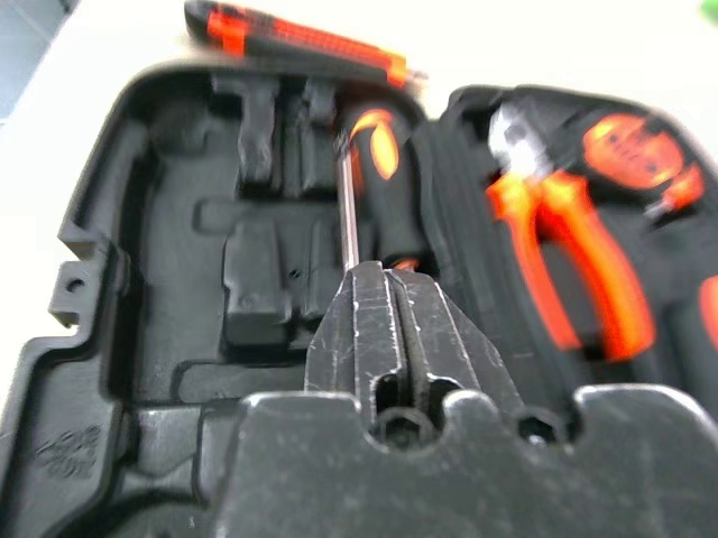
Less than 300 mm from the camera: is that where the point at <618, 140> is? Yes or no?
Yes.
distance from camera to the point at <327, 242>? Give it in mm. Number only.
172
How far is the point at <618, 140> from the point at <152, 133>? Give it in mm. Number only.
219
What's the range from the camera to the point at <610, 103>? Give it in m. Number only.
0.23
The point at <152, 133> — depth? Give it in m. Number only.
0.19
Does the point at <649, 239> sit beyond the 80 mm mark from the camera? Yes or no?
Yes.
